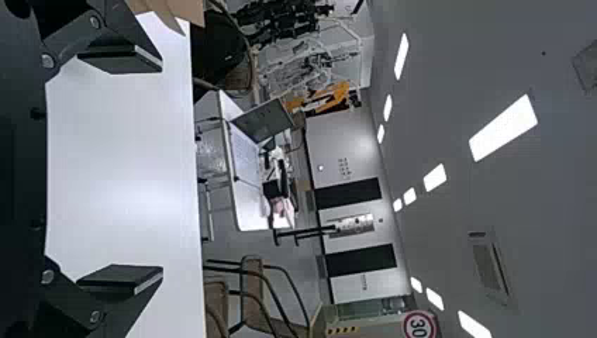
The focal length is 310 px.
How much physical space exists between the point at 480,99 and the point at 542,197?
1214mm

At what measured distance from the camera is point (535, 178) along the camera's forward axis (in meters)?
2.53

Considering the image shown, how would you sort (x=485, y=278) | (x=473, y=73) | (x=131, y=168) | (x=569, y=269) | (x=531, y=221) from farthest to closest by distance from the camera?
(x=485, y=278), (x=473, y=73), (x=531, y=221), (x=569, y=269), (x=131, y=168)

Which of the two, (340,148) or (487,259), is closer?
(487,259)

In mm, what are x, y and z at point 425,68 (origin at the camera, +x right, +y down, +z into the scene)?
(1855, -1504, 4607)

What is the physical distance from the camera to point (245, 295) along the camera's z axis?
1583 mm

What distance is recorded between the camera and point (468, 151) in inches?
146.49

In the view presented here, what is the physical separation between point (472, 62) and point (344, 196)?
4.49 metres

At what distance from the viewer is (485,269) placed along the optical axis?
3.85m

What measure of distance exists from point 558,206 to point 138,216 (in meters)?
2.90

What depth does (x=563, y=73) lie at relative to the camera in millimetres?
2041

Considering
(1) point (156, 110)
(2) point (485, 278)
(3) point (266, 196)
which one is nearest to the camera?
(1) point (156, 110)

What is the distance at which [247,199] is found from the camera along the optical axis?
1.31 meters

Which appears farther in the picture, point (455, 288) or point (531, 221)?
point (455, 288)

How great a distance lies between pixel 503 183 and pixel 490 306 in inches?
71.74

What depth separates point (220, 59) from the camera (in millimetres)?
1453

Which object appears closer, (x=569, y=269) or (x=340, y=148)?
(x=569, y=269)

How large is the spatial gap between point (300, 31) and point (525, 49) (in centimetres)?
208.3

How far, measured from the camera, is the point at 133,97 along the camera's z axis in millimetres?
491

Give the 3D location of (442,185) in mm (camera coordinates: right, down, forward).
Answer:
(2215, 280, 4841)

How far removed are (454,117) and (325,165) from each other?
3656mm

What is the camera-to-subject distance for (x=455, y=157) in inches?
163.11

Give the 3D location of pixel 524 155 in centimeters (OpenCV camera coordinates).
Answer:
(191.2, -10.4, 262.1)
